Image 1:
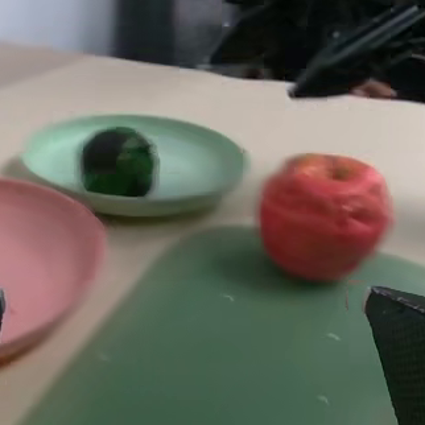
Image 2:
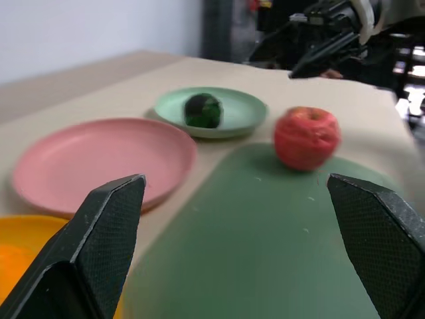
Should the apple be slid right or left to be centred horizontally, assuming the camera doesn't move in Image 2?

left

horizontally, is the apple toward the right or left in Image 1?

right

